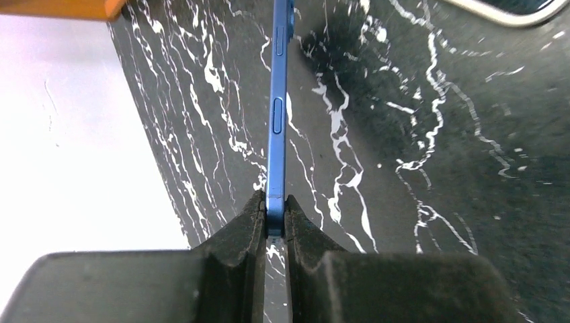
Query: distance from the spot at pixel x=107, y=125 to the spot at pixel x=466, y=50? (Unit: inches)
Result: 21.2 in
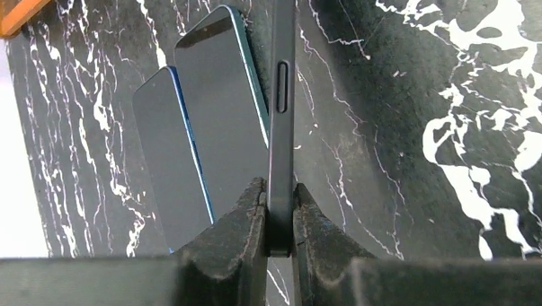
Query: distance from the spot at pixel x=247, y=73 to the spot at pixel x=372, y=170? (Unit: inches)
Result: 3.8 in
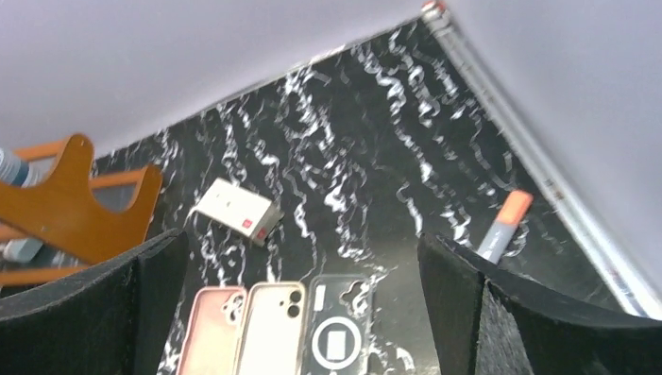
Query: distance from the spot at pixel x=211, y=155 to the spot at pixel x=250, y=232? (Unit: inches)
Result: 8.3 in
